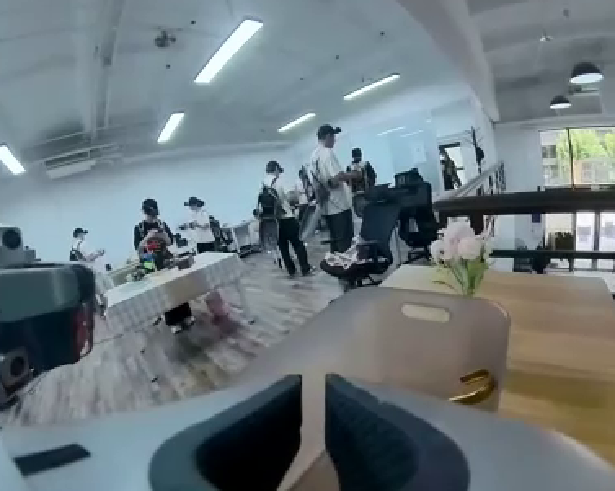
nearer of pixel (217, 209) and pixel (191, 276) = Pixel (191, 276).
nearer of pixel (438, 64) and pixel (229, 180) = Pixel (438, 64).
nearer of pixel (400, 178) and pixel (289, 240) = Pixel (400, 178).
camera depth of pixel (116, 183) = 4.4 m.
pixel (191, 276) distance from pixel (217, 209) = 4.0 m.
